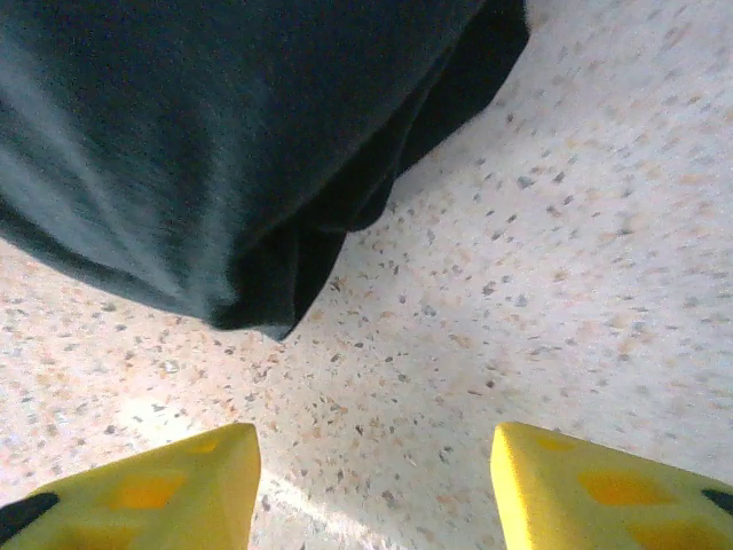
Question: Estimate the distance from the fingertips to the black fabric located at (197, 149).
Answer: 6.6 cm

